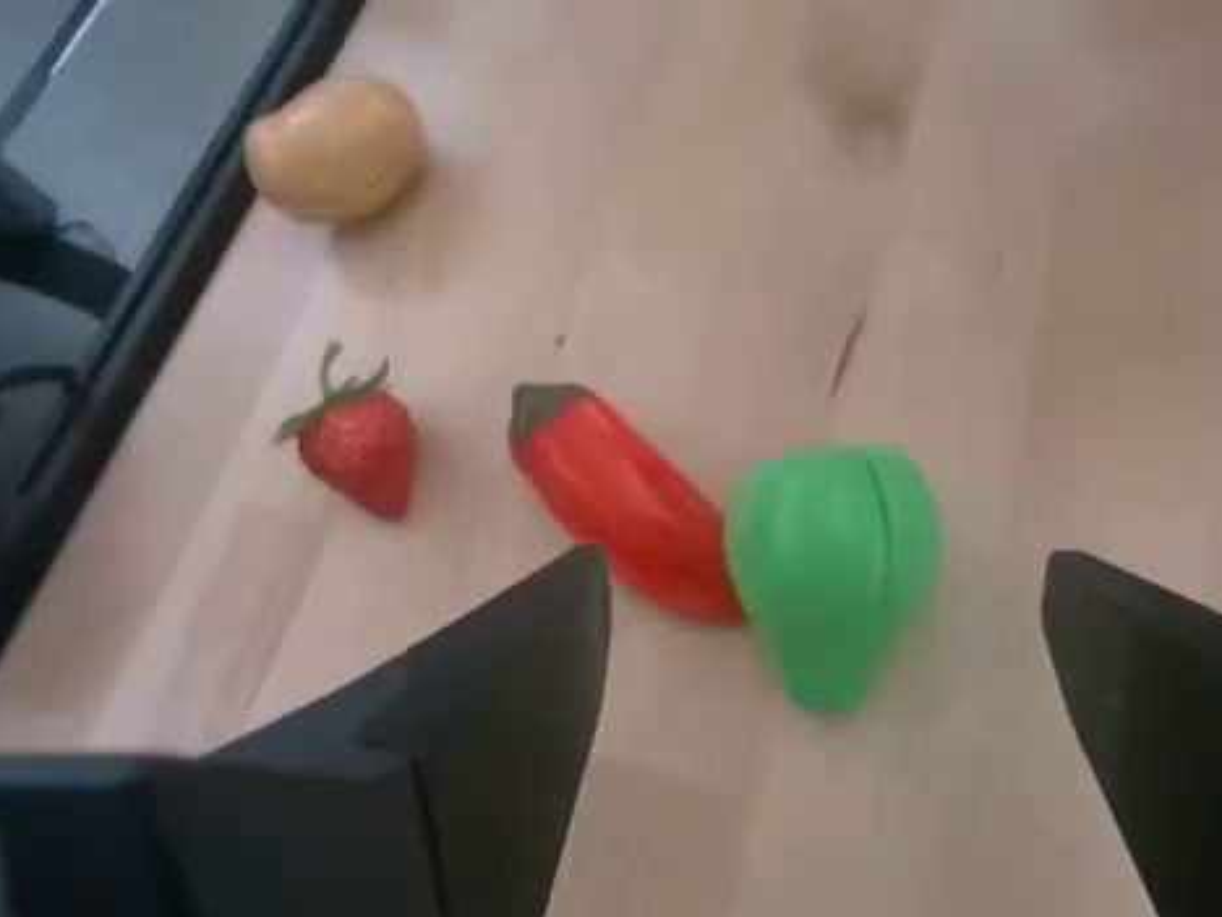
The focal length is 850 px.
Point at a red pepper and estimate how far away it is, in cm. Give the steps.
Location: (625, 500)
Opposite edges: (537, 418), (742, 616)
Size in pixels = sqrt((742 - 537)**2 + (616 - 418)**2) = 285 px
Real size ~ 7.3 cm
Distance from the camera = focal length * real size / size in pixels = 850 * 7.3 / 285 = 21.8 cm
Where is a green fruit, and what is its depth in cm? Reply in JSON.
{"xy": [834, 565], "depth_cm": 18.6}
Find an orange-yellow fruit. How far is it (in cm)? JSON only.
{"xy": [338, 147], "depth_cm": 27.1}
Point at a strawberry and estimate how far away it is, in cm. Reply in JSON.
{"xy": [359, 445], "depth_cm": 23.2}
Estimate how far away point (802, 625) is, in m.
0.19
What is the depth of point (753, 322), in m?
0.26
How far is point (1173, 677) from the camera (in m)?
0.08
